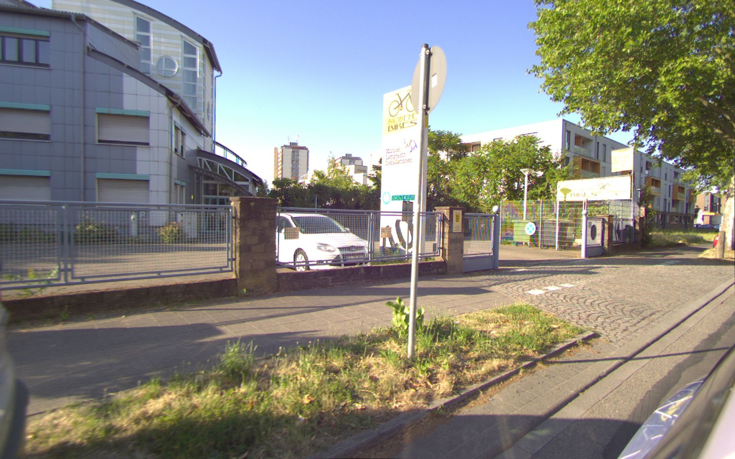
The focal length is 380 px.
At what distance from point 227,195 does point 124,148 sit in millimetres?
14203

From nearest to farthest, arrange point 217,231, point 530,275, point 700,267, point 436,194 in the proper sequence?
point 217,231 → point 530,275 → point 700,267 → point 436,194

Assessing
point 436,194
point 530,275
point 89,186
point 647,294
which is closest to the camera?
point 647,294

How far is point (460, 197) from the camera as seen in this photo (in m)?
29.8

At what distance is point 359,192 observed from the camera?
146ft

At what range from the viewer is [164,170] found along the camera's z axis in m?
19.7

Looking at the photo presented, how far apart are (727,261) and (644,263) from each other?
14.1ft

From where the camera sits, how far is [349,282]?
7366mm

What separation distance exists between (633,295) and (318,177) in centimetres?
4954

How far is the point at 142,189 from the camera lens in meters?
19.6

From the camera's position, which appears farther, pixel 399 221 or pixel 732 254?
pixel 732 254

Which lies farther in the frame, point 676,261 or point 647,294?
point 676,261

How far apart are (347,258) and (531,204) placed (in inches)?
798

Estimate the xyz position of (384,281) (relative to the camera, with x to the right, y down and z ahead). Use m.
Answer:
(0.45, 1.12, 7.82)

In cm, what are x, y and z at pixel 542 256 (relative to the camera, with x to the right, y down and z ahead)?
(689, 116, 1456)

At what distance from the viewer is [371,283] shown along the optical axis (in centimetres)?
760

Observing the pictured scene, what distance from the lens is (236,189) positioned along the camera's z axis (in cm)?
2653

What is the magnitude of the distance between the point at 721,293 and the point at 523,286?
14.1 feet

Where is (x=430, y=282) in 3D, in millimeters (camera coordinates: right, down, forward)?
(1430, 1167, 7968)

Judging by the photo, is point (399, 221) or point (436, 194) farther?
point (436, 194)

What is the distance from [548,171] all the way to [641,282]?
15710 mm

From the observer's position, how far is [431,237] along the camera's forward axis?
8993 mm

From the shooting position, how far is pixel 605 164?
52.3 meters
